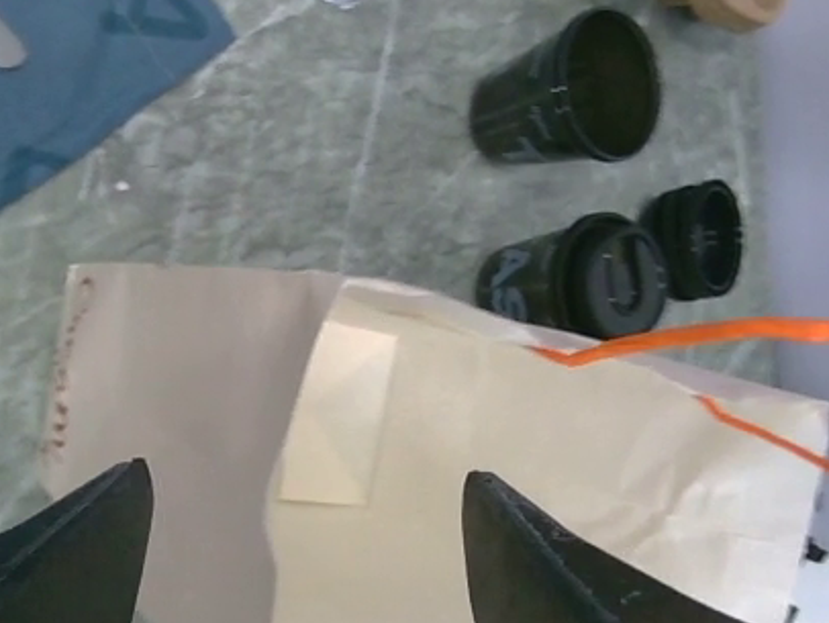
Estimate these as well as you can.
> The dark cup near x=523, y=111 less wide than 0.05 metres?
No
> What is the true length of the dark cup near x=523, y=111, not its size in pixels?
0.113 metres
> Looking at this photo, what's the depth of the dark cup near x=523, y=111?
0.486 metres
